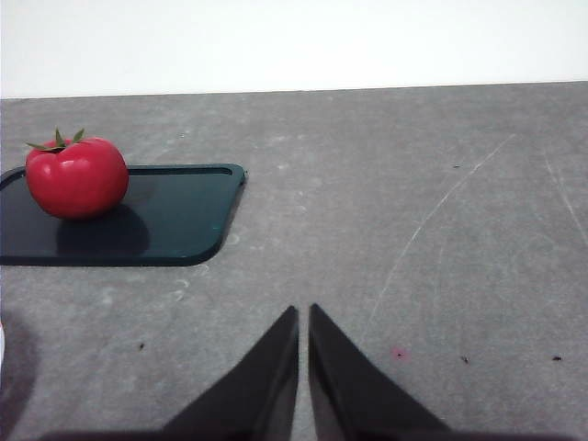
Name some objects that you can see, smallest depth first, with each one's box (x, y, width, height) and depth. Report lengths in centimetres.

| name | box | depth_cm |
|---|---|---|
| red tomato | [26, 138, 103, 82] | 34.4 |
| dark green tray | [0, 164, 245, 102] | 37.8 |

